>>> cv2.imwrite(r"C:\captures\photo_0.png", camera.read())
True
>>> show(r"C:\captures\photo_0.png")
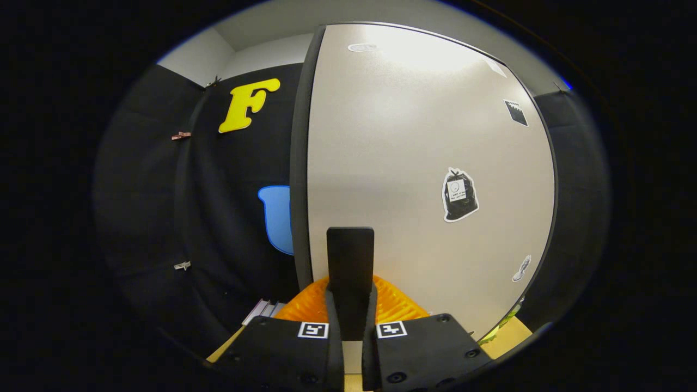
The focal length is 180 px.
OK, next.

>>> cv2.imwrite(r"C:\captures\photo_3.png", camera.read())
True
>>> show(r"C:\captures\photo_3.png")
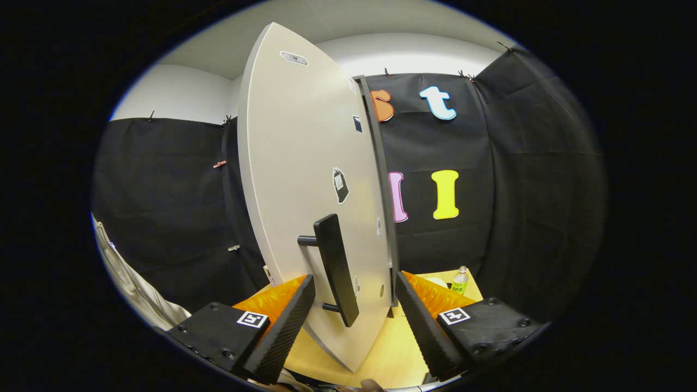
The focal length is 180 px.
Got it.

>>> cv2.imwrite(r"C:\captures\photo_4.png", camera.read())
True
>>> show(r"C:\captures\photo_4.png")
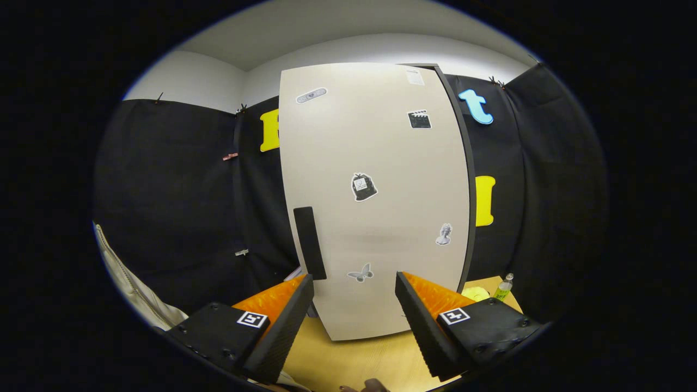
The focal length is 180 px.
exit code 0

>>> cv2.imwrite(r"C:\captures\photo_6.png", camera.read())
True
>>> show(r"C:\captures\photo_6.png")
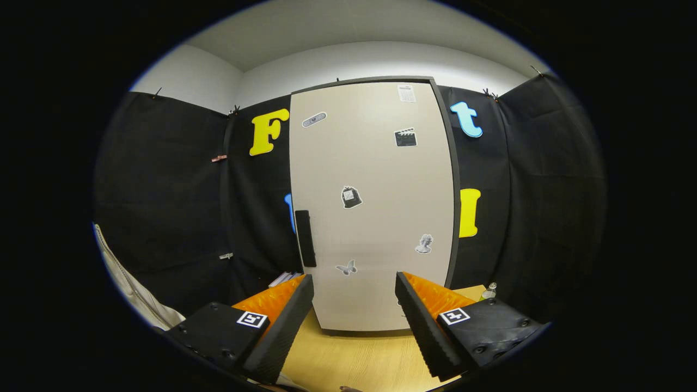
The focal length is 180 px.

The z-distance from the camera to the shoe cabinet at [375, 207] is twelve inches.
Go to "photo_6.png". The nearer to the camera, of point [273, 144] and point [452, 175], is point [452, 175].
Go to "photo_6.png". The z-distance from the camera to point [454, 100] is twenty-seven inches.
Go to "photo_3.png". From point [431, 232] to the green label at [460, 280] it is fifteen inches.
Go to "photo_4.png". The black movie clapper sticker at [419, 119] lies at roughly ten inches from the camera.
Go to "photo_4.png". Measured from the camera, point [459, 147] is ten inches away.
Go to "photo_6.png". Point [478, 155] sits twenty-seven inches from the camera.
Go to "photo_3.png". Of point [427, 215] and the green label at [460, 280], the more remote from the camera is point [427, 215].
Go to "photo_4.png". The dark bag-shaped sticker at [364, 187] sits eleven inches from the camera.
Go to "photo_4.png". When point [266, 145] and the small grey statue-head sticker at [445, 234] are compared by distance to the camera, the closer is the small grey statue-head sticker at [445, 234].
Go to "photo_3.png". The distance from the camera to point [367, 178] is thirteen inches.
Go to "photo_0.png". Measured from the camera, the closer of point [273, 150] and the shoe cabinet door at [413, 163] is the shoe cabinet door at [413, 163].
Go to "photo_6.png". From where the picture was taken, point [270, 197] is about thirty-three inches away.
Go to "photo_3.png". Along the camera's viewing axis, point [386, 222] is sixteen inches out.
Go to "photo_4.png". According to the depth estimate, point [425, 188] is eleven inches from the camera.
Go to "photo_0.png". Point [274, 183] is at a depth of twenty-two inches.
